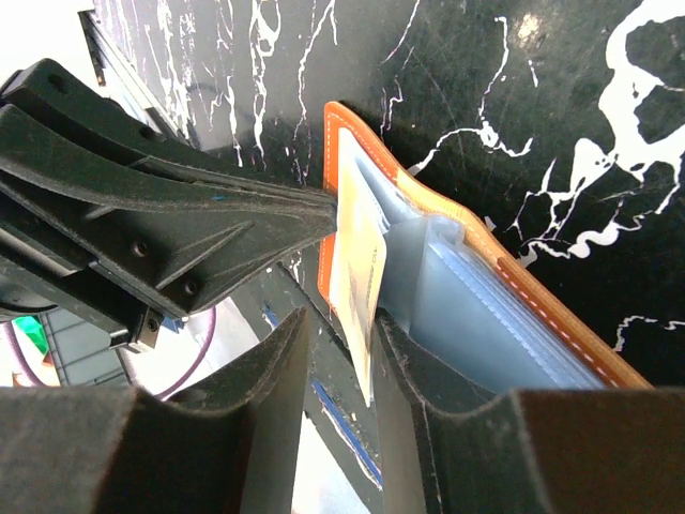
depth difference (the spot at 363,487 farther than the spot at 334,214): 5 inches
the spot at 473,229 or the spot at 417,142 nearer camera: the spot at 473,229
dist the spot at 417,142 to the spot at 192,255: 4 inches
